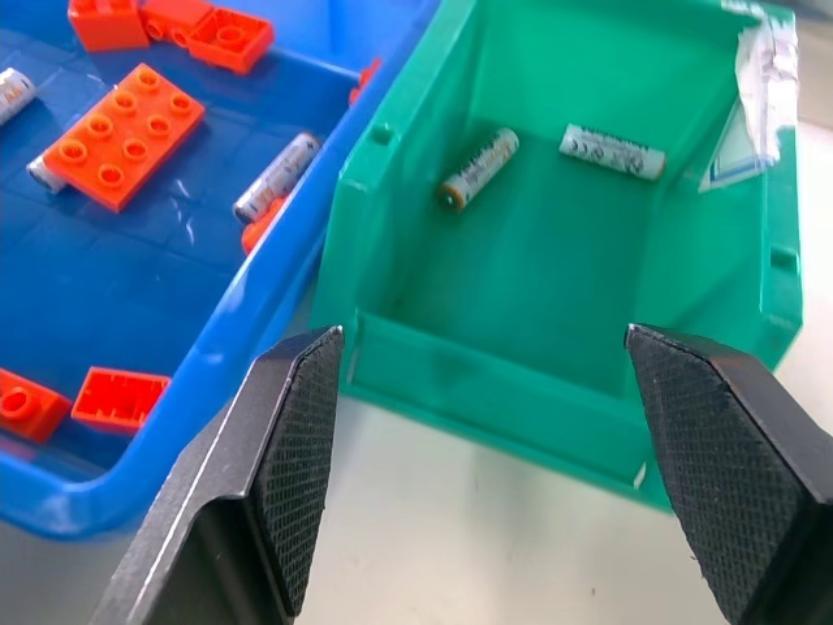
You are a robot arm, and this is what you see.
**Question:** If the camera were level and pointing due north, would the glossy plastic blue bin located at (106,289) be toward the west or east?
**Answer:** west

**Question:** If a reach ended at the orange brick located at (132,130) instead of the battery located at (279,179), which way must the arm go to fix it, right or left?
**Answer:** right

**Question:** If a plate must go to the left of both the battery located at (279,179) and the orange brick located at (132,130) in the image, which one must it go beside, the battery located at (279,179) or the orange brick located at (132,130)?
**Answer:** the orange brick

